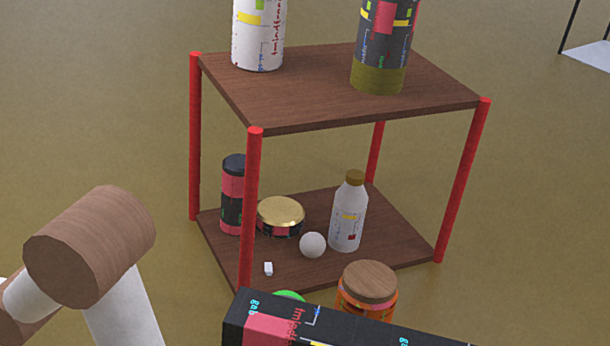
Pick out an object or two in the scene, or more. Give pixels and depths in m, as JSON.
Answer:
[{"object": "bottle", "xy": [348, 213], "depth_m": 0.974}, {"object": "can", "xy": [258, 26], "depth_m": 0.834}]

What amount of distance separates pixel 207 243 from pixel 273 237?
110mm

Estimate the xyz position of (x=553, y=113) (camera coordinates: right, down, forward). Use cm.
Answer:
(65.1, -15.5, 160.7)

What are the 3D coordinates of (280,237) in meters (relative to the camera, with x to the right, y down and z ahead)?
(-0.040, 0.108, 1.021)

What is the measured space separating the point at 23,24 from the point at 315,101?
4.076 feet

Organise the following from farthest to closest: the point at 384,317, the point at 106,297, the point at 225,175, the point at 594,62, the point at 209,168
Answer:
the point at 594,62 → the point at 209,168 → the point at 225,175 → the point at 384,317 → the point at 106,297

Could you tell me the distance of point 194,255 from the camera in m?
0.990

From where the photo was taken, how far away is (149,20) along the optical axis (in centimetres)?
184.7

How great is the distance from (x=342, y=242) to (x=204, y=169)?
34.7 centimetres

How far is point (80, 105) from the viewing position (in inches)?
53.75

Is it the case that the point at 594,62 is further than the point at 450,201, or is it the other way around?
the point at 594,62

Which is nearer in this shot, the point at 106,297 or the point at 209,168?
the point at 106,297

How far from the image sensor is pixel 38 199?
1.069m

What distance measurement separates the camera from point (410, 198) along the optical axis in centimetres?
119.8

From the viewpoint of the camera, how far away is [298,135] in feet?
4.468

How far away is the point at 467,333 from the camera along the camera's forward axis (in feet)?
2.990

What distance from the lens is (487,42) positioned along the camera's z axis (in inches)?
79.62

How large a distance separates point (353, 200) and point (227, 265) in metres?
0.224
